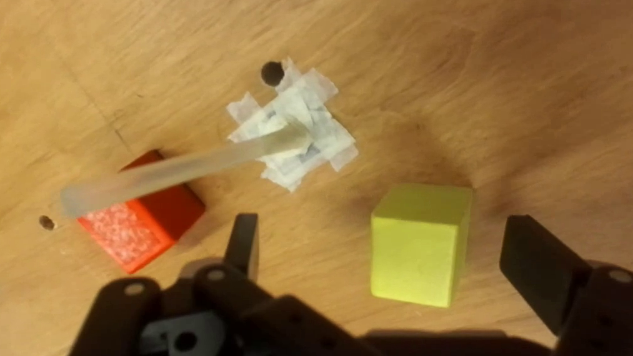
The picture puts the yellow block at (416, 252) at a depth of 15.4 centimetres.
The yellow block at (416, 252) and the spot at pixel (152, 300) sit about 8.7 centimetres from each other.
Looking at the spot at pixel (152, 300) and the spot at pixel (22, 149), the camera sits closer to the spot at pixel (152, 300).
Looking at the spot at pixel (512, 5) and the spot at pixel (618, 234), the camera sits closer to the spot at pixel (512, 5).
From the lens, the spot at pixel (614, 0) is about 13.6 centimetres away.
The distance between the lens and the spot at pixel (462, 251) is 16.5 centimetres.
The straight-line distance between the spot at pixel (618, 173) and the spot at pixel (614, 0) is 5.5 centimetres.
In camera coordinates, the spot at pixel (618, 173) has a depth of 15.6 centimetres.
